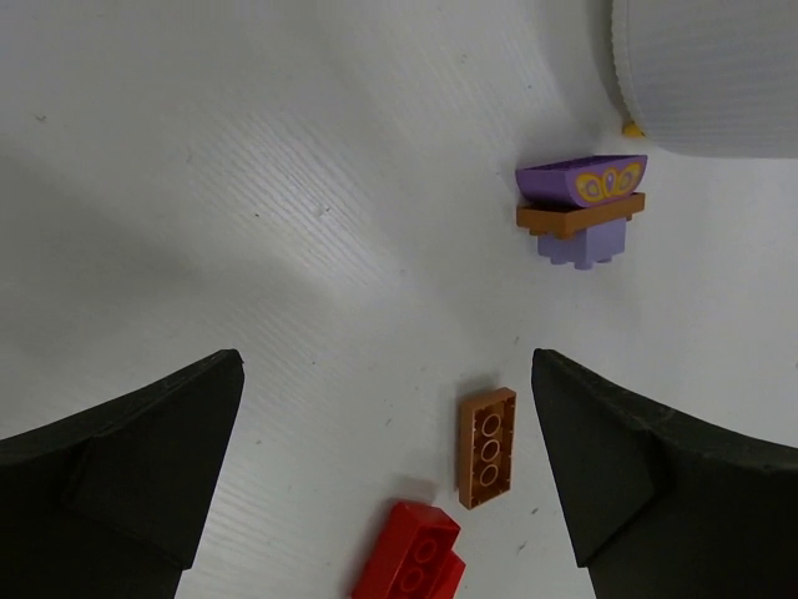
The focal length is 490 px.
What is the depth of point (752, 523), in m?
0.057
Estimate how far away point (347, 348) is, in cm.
21.5
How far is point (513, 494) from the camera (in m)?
0.309
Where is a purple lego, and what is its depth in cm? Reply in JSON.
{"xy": [600, 242], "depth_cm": 24.4}
